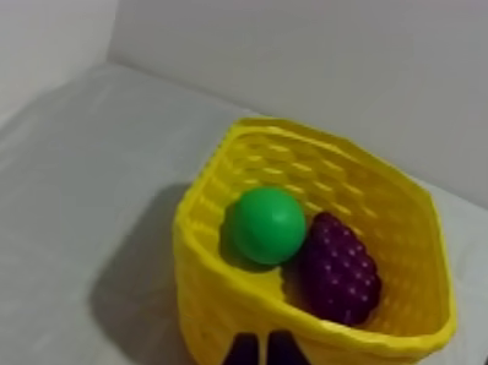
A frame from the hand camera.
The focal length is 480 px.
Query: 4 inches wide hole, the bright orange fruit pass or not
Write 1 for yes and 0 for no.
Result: The camera can't see the bright orange fruit from here.
Query: Is there a green round fruit in view? Write 1 for yes and 0 for no.
Result: 1
